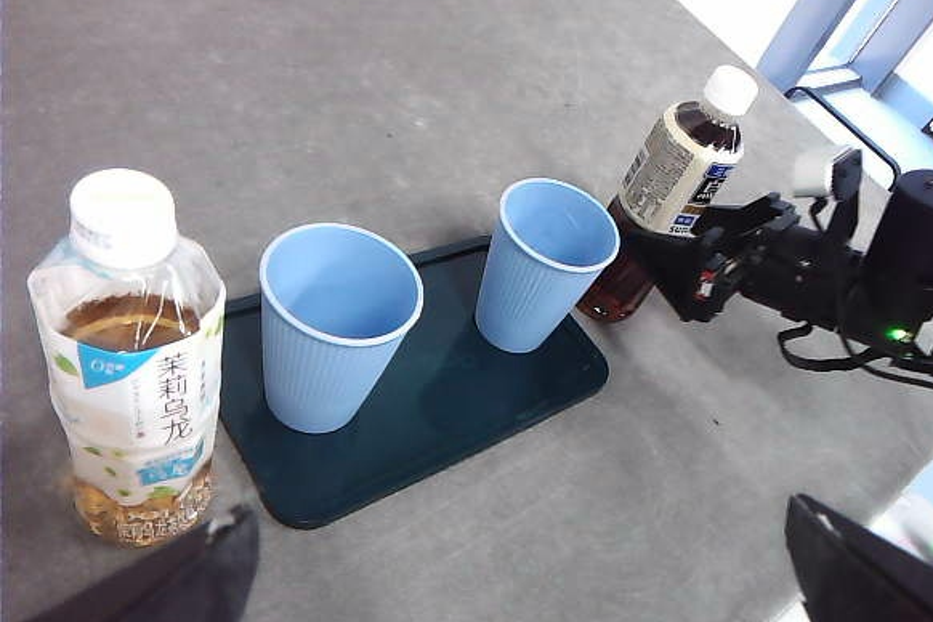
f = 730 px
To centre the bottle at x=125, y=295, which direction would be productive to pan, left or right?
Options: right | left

left

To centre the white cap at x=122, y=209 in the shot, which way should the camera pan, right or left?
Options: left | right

left

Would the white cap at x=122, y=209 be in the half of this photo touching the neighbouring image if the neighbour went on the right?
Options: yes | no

no

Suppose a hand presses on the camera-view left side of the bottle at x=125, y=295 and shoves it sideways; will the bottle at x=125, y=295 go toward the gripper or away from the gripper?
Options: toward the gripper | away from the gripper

toward the gripper

